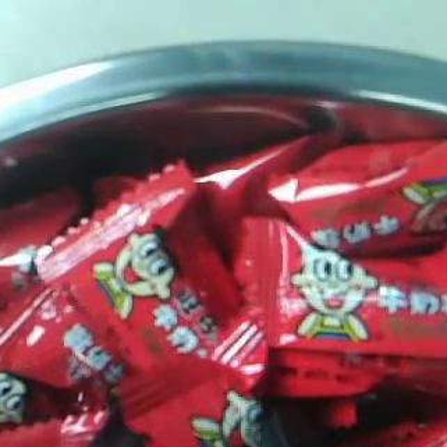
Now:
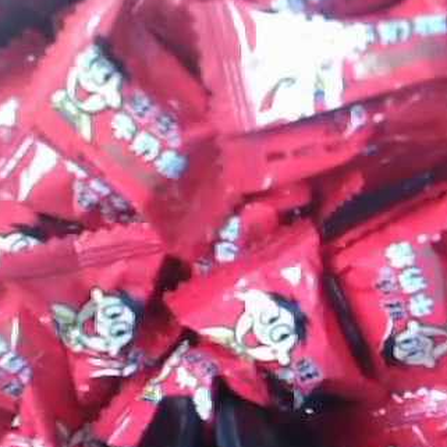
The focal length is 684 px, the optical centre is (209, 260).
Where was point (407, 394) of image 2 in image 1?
out of view
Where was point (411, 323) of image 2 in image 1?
out of view
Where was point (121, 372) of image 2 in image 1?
out of view
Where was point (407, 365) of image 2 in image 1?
out of view
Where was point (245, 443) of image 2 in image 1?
on the gripper
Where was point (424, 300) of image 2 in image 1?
out of view
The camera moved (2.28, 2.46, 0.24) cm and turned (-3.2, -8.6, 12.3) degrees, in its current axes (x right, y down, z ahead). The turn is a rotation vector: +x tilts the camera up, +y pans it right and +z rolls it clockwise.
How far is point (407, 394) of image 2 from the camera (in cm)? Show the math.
In image 1: out of view, so can't triangulate
Depth ≈ 13.3 cm
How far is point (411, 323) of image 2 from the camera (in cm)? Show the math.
In image 1: out of view, so can't triangulate
Depth ≈ 12.5 cm
